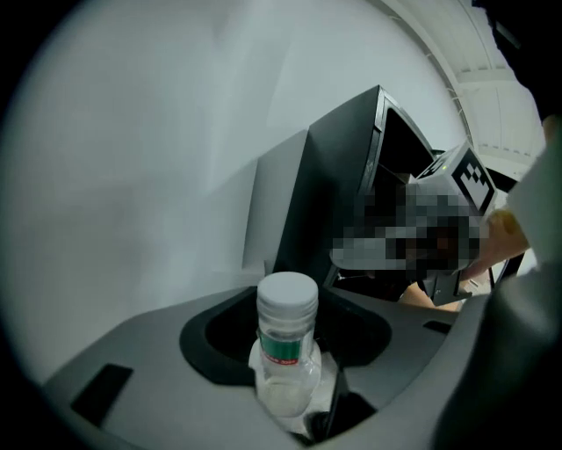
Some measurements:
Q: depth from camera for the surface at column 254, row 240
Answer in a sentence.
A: Measured from the camera, the surface at column 254, row 240 is 59.9 cm away.
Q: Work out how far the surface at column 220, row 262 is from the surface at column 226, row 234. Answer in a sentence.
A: The 3D distance between the surface at column 220, row 262 and the surface at column 226, row 234 comes to 13.0 cm.
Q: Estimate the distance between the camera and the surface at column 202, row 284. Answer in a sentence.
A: The depth at the surface at column 202, row 284 is 50.3 cm.
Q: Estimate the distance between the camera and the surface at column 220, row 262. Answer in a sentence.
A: The depth at the surface at column 220, row 262 is 50.7 cm.
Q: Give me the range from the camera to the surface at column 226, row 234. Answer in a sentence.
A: The camera is separated from the surface at column 226, row 234 by 48.1 cm.
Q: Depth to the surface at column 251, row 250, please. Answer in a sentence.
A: The camera's distance to the surface at column 251, row 250 comes out to 61.4 cm.
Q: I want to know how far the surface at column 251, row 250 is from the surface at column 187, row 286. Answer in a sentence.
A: The Euclidean distance from the surface at column 251, row 250 to the surface at column 187, row 286 measures 34.5 cm.
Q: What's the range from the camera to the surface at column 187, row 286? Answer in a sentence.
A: The surface at column 187, row 286 has a depth from the camera of 48.7 cm.
